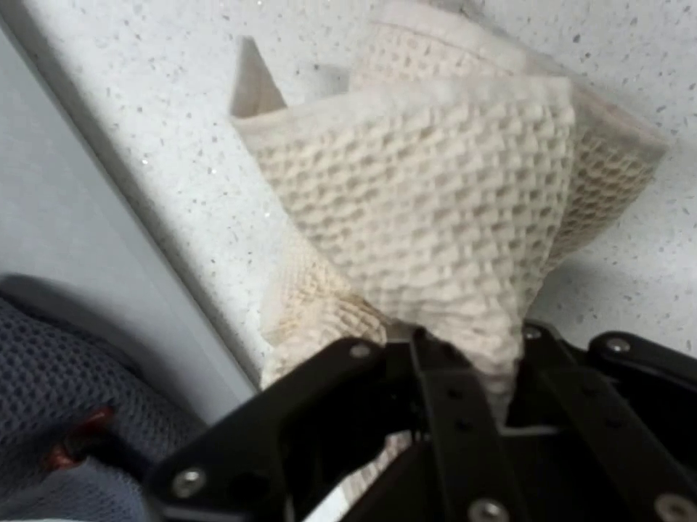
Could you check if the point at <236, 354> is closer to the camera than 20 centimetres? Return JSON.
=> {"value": false}
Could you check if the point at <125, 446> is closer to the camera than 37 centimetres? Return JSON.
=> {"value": true}
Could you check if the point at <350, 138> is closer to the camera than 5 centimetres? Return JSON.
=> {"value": false}
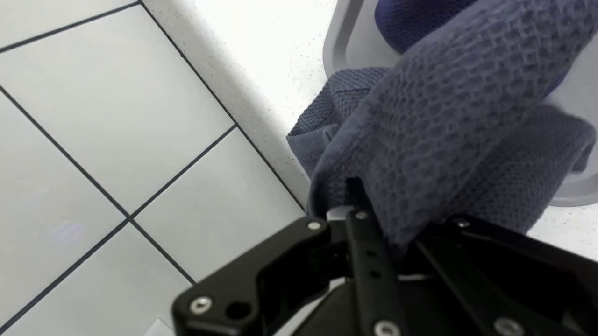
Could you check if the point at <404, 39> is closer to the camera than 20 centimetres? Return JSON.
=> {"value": false}
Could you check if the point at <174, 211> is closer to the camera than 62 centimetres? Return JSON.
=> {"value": true}
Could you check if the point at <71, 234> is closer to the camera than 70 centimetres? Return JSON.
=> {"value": true}
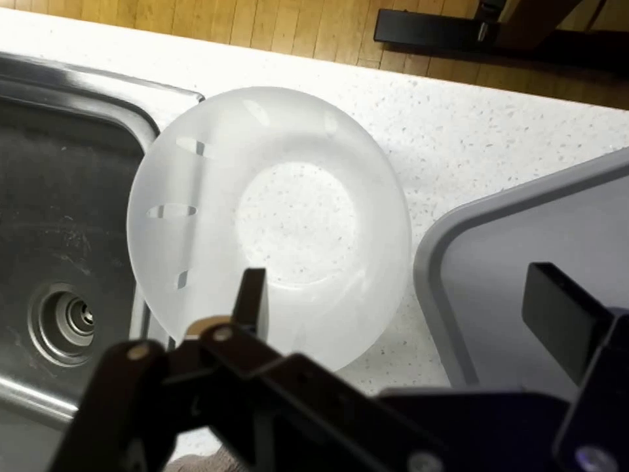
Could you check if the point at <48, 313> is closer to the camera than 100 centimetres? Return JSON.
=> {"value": true}
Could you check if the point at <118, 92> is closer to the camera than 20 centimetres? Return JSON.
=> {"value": false}
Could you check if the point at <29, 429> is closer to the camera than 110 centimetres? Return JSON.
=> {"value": true}
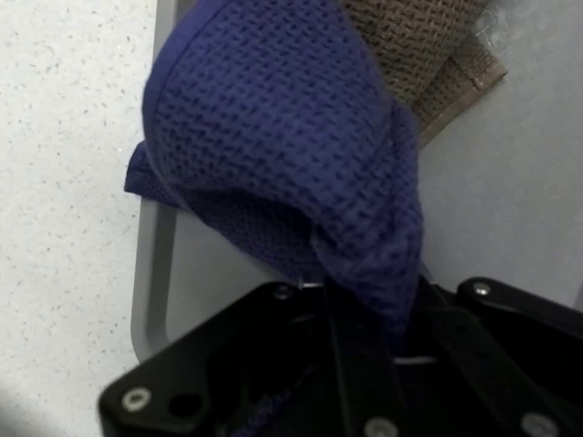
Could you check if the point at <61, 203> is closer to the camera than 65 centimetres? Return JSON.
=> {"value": true}
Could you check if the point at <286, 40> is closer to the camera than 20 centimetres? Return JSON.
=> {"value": true}
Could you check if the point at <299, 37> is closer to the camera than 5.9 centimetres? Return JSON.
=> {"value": false}
